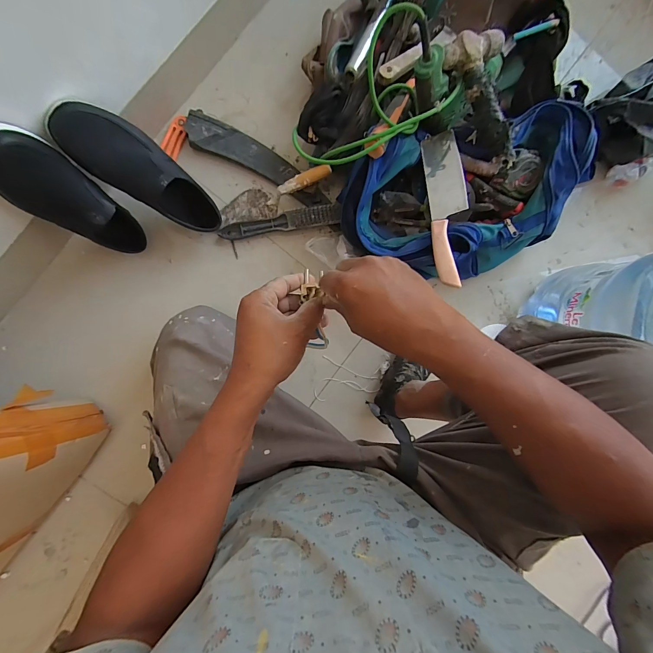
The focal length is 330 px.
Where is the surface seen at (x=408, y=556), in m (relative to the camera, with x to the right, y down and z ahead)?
(0.058, 0.163, 0.235)

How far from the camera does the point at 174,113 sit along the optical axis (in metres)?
0.635

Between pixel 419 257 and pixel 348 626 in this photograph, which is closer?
pixel 348 626

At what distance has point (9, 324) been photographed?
0.626 m

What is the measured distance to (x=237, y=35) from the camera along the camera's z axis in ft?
2.105

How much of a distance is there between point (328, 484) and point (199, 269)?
503mm

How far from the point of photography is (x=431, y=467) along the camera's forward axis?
38.4 cm

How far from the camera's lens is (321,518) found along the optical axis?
28.7 cm

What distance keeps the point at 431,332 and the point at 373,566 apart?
17.7 cm

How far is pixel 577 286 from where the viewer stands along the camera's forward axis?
1.974 feet

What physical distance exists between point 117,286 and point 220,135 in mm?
354

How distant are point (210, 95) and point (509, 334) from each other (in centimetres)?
68.2

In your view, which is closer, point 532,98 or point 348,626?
point 348,626

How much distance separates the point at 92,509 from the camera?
67.6 centimetres

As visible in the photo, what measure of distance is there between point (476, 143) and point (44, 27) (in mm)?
630

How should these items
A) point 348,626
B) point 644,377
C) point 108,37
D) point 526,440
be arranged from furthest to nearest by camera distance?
point 108,37 > point 644,377 > point 526,440 > point 348,626

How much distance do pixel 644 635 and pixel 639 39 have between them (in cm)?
111.4

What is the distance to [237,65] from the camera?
64.2cm

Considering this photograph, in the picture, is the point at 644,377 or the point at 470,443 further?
the point at 470,443

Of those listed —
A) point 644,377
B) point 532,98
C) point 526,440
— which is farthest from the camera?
point 532,98

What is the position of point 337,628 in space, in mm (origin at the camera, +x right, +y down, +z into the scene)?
(6, 177, 195)

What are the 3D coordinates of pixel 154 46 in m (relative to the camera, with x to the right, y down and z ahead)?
(-0.261, -0.425, 0.504)

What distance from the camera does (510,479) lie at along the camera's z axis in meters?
0.337
